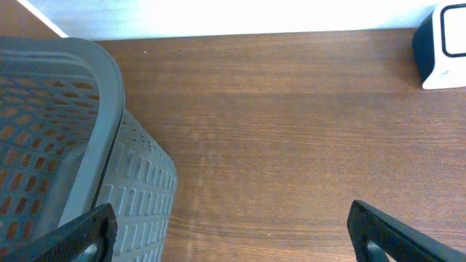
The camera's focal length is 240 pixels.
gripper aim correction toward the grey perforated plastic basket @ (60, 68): left by 0.17 m; up by 0.03 m
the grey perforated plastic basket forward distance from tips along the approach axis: 0.16 m
